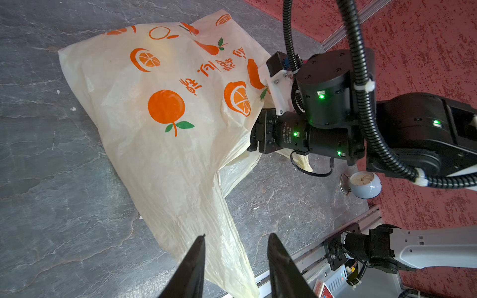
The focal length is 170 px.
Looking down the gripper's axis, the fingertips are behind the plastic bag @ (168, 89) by 6.0 inches.
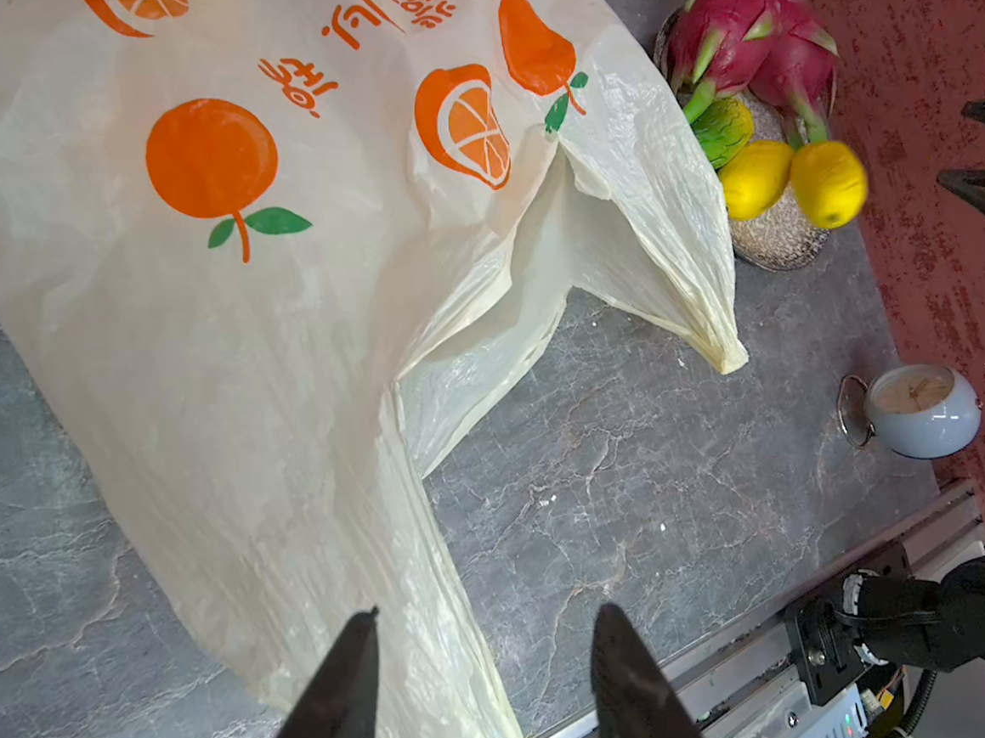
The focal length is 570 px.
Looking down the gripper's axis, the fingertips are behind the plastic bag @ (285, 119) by 6.0 inches.
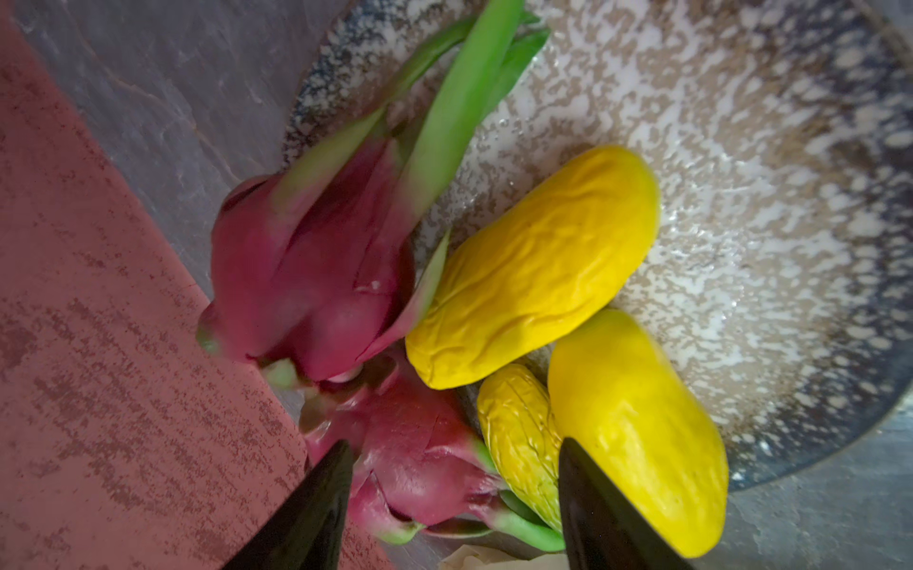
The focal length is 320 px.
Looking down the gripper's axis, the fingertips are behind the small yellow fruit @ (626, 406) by 0.9 inches.
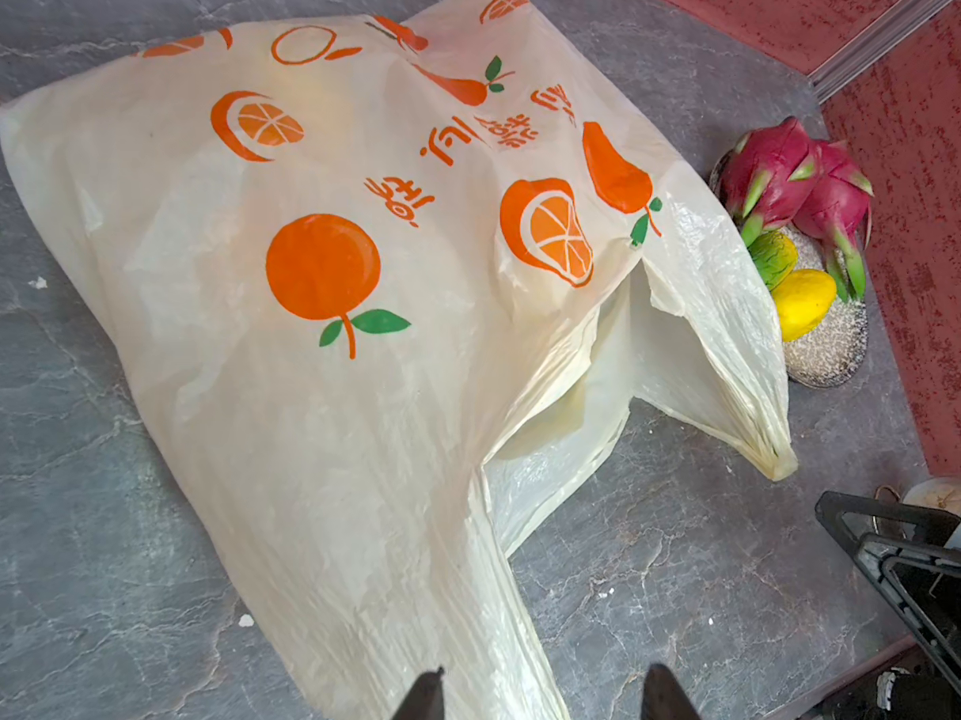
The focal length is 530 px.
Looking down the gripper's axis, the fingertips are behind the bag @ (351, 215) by 6.5 inches.
